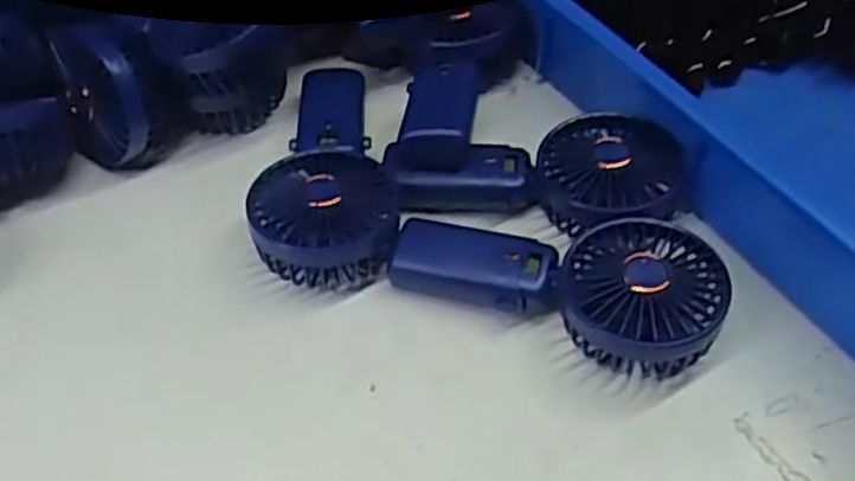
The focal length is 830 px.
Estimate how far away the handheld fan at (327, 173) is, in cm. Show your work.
Opposite edges: (321, 69), (321, 288)
Actual span: about 13.7 cm
Apparent span = 288 - 69 = 219 px
Distance from the camera = focal length * actual span / apparent span = 830 * 13.7 / 219 = 51.9 cm
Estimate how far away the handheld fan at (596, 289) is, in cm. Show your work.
Opposite edges: (407, 219), (722, 325)
Actual span: about 18.3 cm
Apparent span = sqrt((722 - 407)^2 + (325 - 219)^2) = 332 px
Distance from the camera = focal length * actual span / apparent span = 830 * 18.3 / 332 = 45.8 cm
